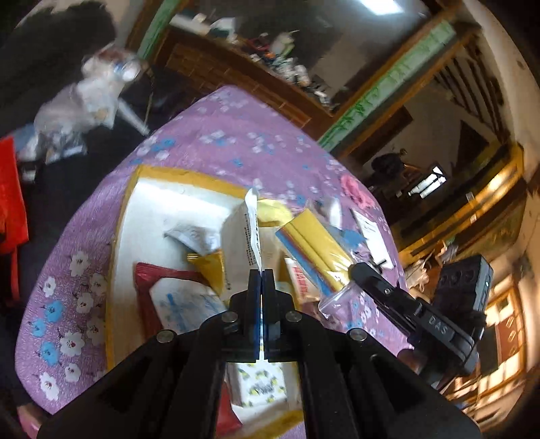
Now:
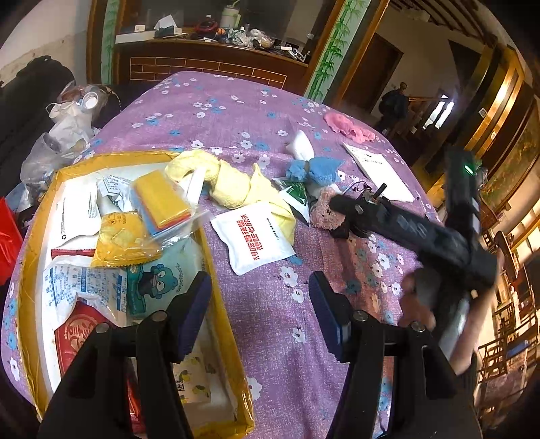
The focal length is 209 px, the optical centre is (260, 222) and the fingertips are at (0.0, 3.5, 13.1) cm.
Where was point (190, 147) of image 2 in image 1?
[252, 184]
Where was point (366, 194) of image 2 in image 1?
[371, 263]
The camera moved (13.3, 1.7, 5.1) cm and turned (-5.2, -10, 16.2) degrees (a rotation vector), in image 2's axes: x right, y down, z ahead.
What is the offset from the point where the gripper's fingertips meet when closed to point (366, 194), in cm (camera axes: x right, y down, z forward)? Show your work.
Match in image 1: (371, 263)
Lens distortion: too large to triangulate
Estimated depth ≈ 27.1 cm
Right of the camera ≈ 15.3 cm
Down from the camera ≈ -4.0 cm
From the fingertips = (right, down, depth) - fingertips = (15.3, -4.0, 27.1) - (0.0, 3.5, 13.1) = (15.3, -7.5, 14.0) cm
Is that point where the fingertips would close? no
